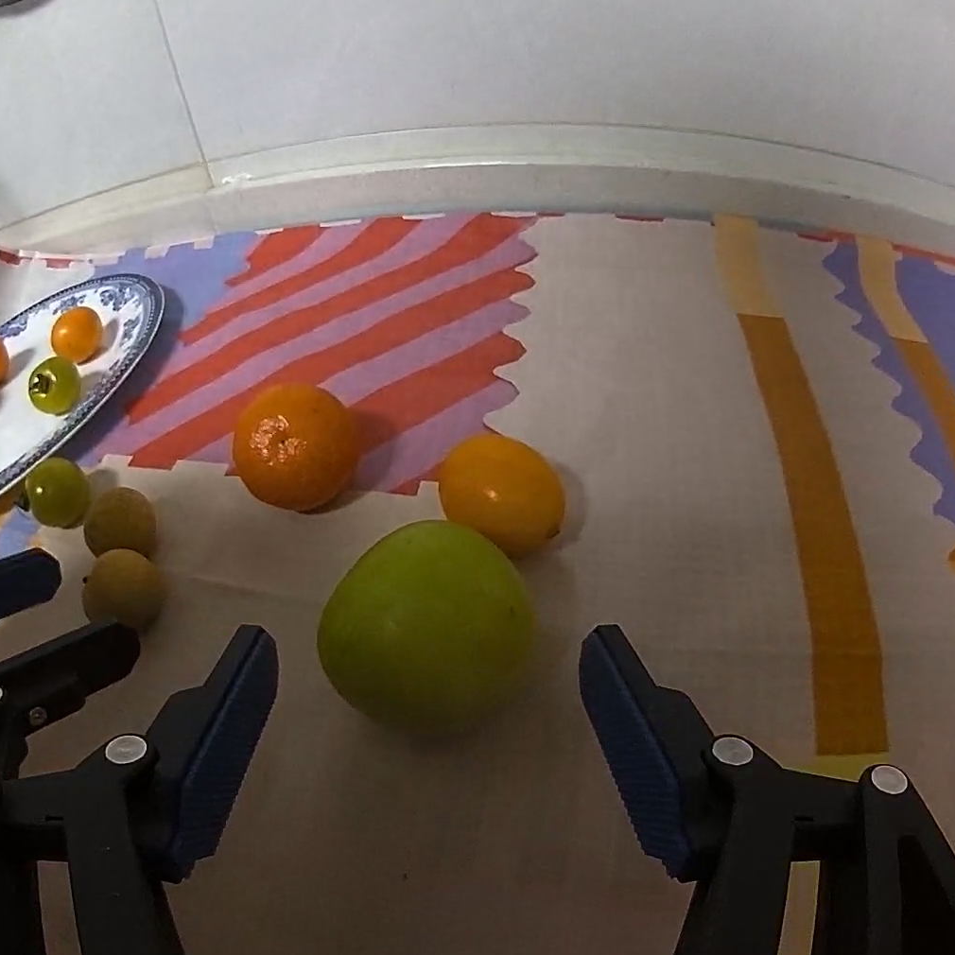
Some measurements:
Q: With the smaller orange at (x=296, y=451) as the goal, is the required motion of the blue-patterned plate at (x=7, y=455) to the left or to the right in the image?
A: Right.
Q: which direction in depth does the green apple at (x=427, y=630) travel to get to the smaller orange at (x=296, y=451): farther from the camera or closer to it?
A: Farther.
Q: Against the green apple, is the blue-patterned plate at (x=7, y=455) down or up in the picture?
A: Up.
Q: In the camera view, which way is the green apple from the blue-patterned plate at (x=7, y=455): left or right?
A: Right.
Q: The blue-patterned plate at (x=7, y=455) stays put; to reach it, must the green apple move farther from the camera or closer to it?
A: Farther.
